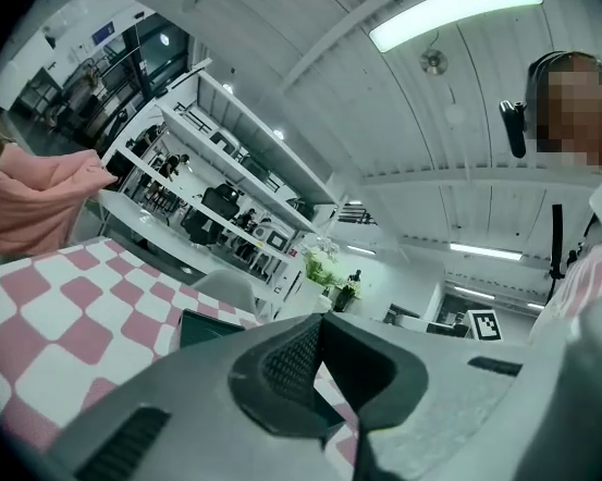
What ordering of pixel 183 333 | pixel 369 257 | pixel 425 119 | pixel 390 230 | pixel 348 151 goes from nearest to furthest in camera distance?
pixel 183 333
pixel 425 119
pixel 348 151
pixel 390 230
pixel 369 257

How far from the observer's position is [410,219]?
2915 mm

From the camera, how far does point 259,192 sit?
4.927 feet

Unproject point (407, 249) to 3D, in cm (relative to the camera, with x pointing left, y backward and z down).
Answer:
(-288.5, -392.5, 27.3)

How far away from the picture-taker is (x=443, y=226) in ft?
8.06

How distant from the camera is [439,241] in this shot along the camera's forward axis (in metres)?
2.91

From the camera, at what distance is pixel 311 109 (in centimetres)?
193.9

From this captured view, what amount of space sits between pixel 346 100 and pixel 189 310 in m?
2.35

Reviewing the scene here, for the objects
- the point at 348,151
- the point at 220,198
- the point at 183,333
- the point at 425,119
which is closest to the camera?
the point at 183,333

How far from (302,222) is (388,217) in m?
2.51

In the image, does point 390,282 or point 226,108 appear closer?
point 226,108

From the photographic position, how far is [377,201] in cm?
298.1

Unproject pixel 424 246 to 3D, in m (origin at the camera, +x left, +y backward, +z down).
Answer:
(-2.814, -3.182, 0.160)

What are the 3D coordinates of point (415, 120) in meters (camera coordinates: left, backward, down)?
(-1.217, -1.281, -1.319)

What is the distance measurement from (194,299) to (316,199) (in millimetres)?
1821

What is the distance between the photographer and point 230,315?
50.5 cm

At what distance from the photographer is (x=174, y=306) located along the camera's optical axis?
0.36 meters

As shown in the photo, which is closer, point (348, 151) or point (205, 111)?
point (205, 111)

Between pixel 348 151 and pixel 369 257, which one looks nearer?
pixel 348 151

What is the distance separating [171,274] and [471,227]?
14.346 feet

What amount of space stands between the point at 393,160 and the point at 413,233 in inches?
83.15

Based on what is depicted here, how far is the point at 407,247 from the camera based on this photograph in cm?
370.3

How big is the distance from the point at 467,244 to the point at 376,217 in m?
1.75
